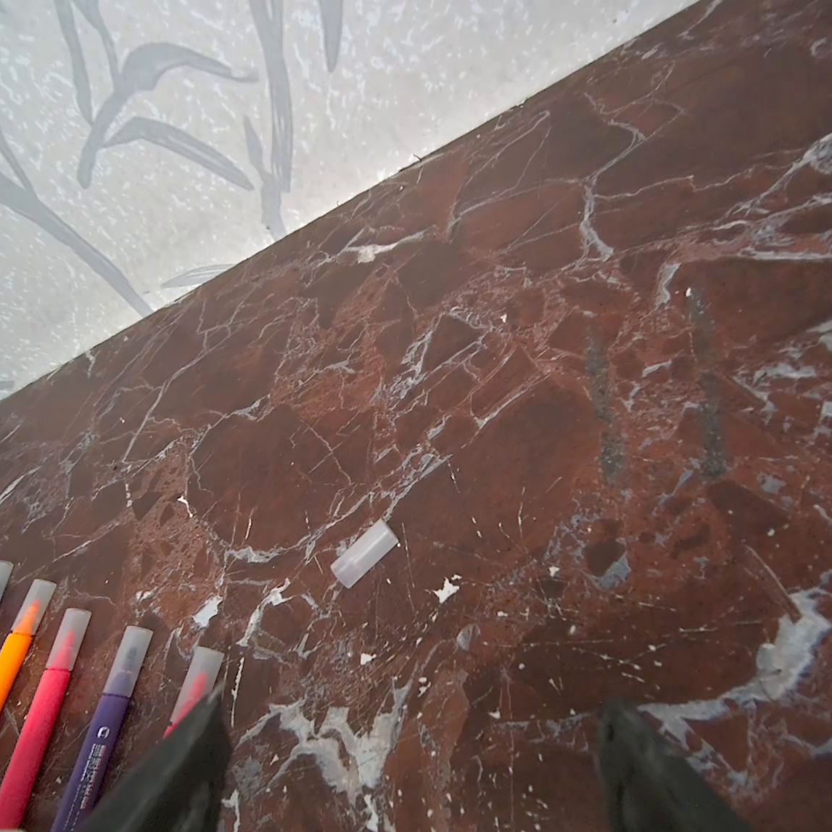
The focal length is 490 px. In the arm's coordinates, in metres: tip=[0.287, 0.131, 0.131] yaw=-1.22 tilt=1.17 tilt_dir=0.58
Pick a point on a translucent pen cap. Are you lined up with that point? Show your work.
Translucent pen cap: pixel (77, 618)
Spot straight below the gripper: (561, 775)
Gap right in the image ~ -0.310 m
Gap up in the image ~ 0.092 m
Image right, in the arm's axes = (cos(yaw), sin(yaw)) = (cos(-1.22), sin(-1.22)) = (0.344, -0.939)
Image up, in the arm's axes = (-sin(yaw), cos(yaw)) = (0.939, 0.344)
Move = gap right * image right + gap up * image up = -0.310 * (0.344, -0.939) + 0.092 * (0.939, 0.344) = (-0.020, 0.323) m
Goal = tip + move = (0.287, 0.131) + (-0.020, 0.323) = (0.267, 0.454) m
Distance to move = sqrt((-0.020)**2 + 0.323**2) = 0.324 m
Lined up (within 0.02 m)? 0.324 >= 0.02, so no
